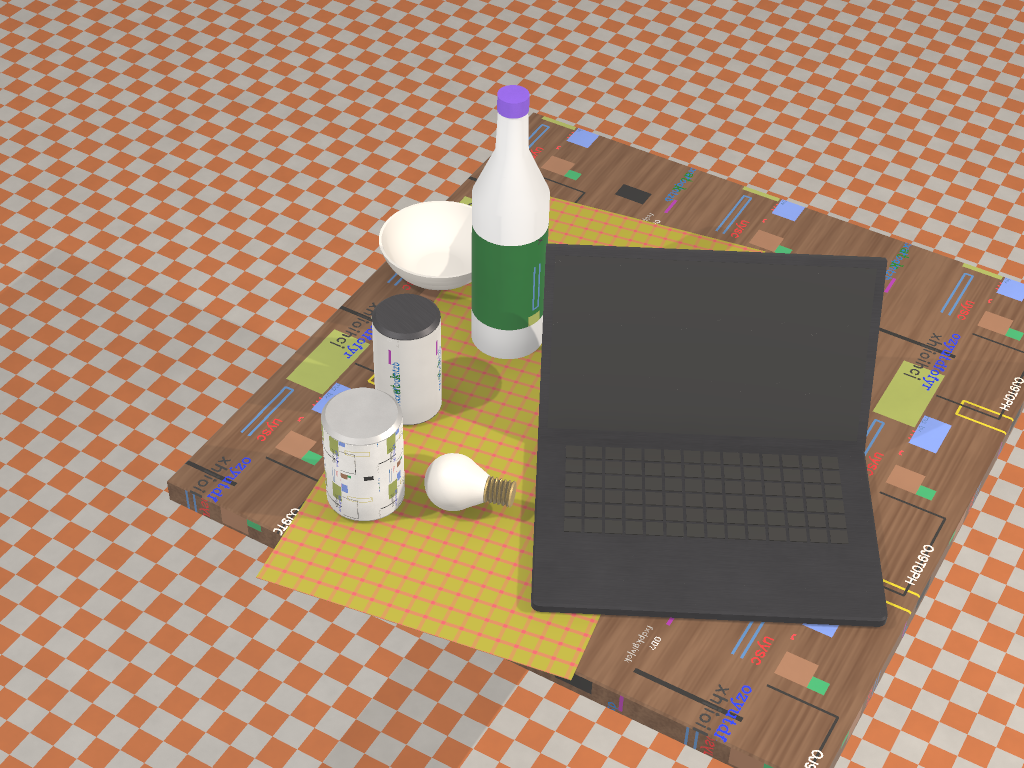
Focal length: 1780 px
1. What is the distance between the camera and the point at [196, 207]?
300 centimeters
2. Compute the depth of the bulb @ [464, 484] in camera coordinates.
165 centimeters
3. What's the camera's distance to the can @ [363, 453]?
160 centimeters
